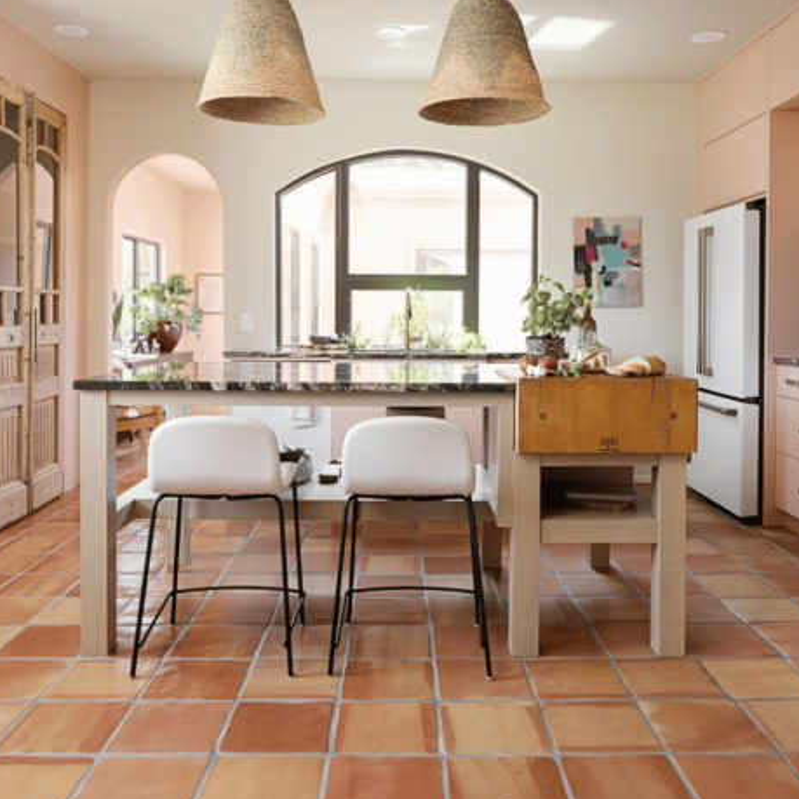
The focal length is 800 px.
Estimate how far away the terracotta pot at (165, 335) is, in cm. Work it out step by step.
Endpoints: (148, 335), (182, 335)
Real size ≈ 24.6 cm
Apparent size = 182 - 148 = 34 px
Distance = focal length × real size / apparent size = 800 × 24.6 / 34 = 578.8 cm
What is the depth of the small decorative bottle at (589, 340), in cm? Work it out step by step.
Endpoints: (586, 303), (610, 363)
Real size ≈ 22.5 cm
Apparent size = √((610 - 586)² + (363 - 303)²) = 65 px
Distance = focal length × real size / apparent size = 800 × 22.5 / 65 = 276.9 cm
